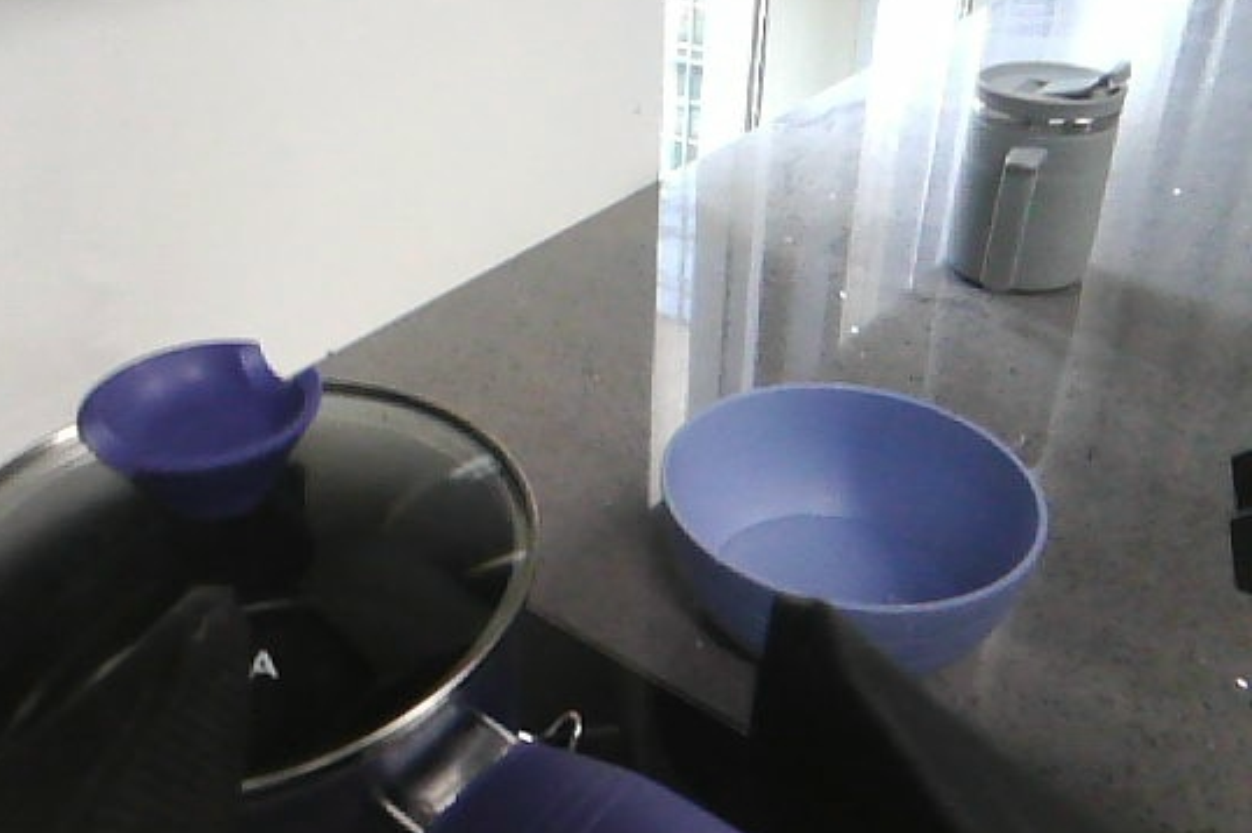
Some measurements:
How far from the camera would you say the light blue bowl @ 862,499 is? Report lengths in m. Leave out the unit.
0.527

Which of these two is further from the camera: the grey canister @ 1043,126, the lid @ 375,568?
grey canister

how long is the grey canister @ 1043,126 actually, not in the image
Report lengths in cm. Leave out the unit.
14.2

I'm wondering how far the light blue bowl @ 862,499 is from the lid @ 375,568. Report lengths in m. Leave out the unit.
0.305

